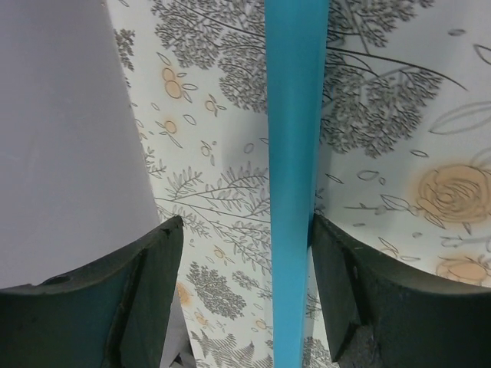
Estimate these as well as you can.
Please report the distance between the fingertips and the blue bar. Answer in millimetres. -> 91 mm
